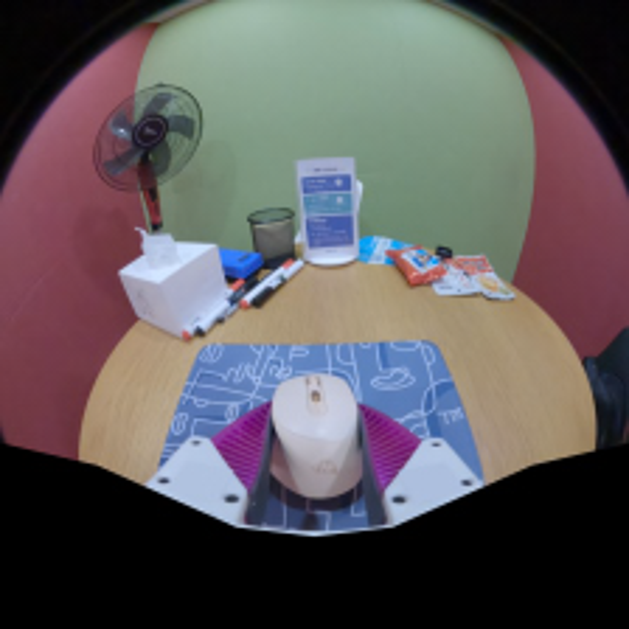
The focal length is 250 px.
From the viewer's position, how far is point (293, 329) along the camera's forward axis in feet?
1.063

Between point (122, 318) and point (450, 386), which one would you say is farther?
point (122, 318)

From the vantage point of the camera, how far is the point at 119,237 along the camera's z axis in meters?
0.950

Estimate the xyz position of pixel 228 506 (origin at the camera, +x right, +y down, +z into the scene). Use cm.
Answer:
(-2.7, 6.1, 5.5)

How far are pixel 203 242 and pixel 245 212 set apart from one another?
0.320 metres

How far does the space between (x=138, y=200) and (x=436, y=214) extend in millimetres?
1696

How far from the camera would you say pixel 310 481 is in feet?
0.397

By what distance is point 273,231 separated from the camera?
1.399 feet

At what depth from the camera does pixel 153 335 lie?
32.1 cm

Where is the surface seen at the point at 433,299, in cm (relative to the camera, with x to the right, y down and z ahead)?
(19.5, -2.4, 37.0)

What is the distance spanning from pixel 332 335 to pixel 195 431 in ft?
0.658

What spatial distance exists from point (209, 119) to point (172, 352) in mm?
1187

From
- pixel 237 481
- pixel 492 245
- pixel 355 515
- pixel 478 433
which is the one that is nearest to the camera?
pixel 237 481

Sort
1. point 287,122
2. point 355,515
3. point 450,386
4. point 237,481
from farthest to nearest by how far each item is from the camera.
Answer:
1. point 287,122
2. point 450,386
3. point 355,515
4. point 237,481

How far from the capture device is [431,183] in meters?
1.011

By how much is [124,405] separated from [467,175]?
1521mm

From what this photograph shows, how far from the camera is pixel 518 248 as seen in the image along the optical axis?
1.144 m

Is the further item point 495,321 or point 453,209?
point 453,209

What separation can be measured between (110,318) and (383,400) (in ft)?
4.378

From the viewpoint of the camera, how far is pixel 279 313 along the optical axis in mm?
354

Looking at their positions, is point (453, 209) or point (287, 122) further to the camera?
point (453, 209)

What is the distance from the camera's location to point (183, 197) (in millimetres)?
1088

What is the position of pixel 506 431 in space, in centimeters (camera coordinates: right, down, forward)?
(20.9, 12.8, 17.8)
